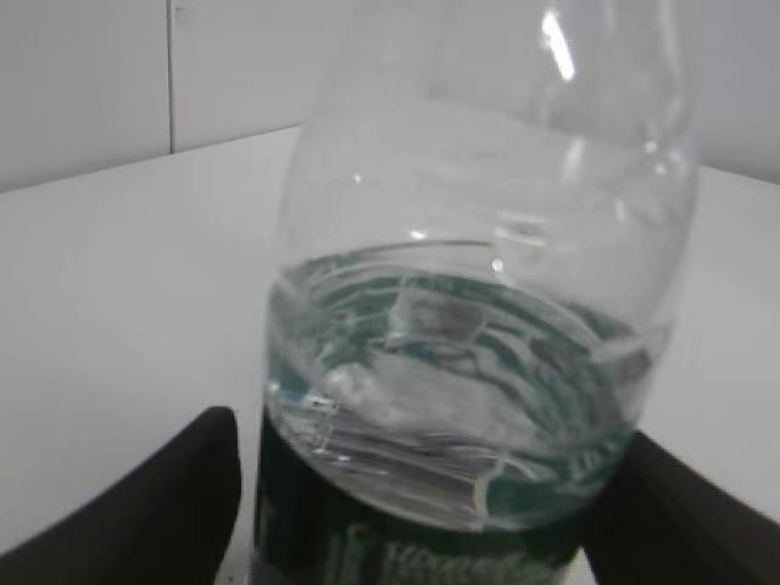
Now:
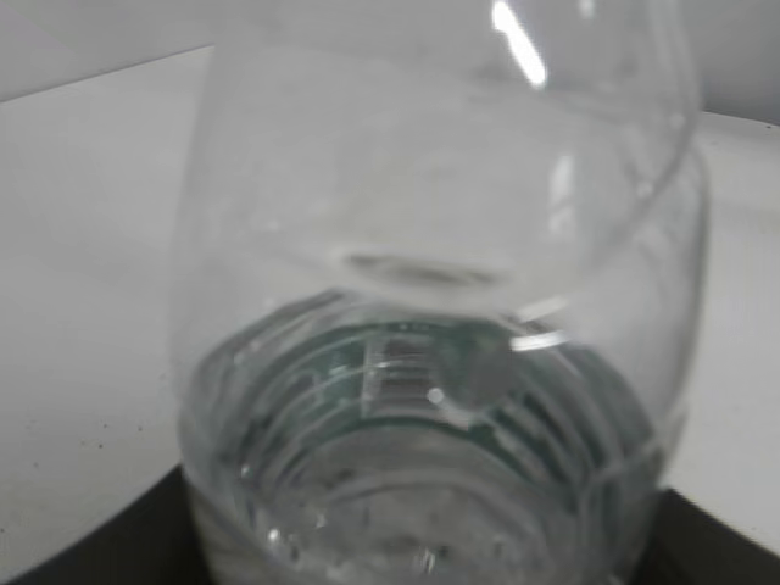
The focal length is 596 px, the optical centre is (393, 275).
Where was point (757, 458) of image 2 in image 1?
out of view
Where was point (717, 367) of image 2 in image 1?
out of view
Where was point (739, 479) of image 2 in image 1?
out of view
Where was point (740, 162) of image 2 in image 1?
out of view
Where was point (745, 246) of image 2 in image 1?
out of view
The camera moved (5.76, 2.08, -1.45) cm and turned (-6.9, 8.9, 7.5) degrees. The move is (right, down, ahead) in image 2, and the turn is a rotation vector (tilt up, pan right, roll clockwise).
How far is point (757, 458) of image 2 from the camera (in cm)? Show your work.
Match in image 1: out of view, so can't triangulate
Depth ~ 17.9 cm
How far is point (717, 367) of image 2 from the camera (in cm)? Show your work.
Match in image 1: out of view, so can't triangulate
Depth ~ 21.5 cm
